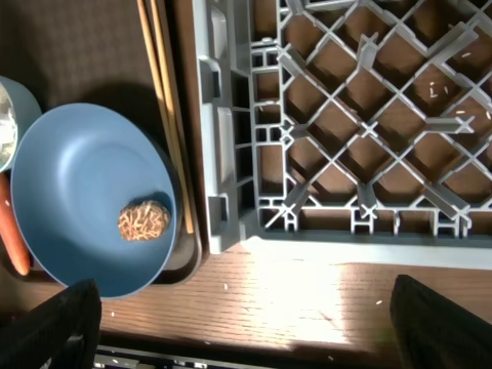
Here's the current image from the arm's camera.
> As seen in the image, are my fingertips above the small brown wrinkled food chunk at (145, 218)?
No
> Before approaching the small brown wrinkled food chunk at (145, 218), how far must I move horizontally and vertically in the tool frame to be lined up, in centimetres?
10.8 cm left, then 10.6 cm down
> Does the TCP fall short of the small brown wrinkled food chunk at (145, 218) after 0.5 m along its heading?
No
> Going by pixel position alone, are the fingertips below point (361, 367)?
No
